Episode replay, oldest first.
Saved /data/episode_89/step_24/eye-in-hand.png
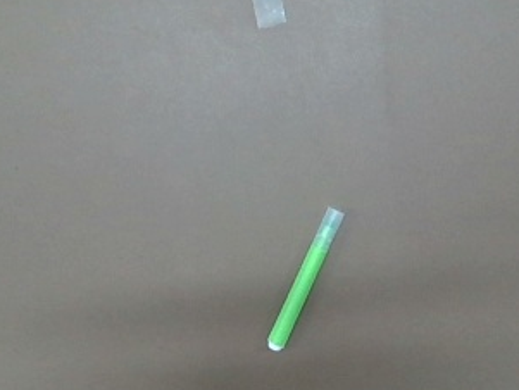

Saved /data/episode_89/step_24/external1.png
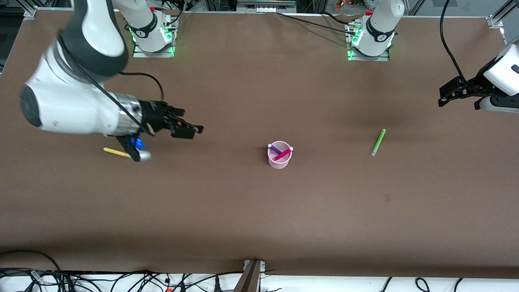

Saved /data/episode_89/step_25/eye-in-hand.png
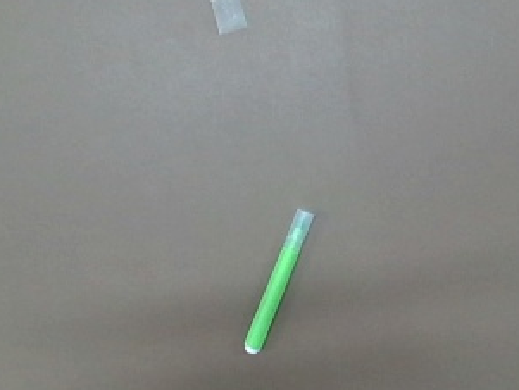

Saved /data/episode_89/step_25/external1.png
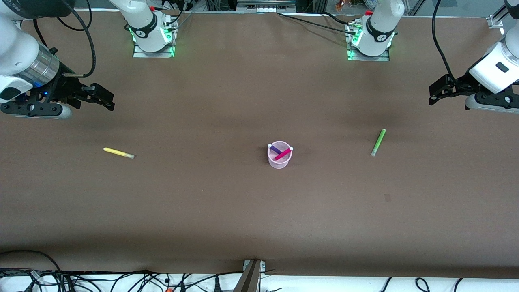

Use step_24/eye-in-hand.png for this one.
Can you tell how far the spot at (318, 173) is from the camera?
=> About 566 mm.
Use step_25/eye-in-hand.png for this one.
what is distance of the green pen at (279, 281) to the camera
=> About 573 mm.
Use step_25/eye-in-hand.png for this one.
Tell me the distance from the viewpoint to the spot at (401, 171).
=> About 566 mm.
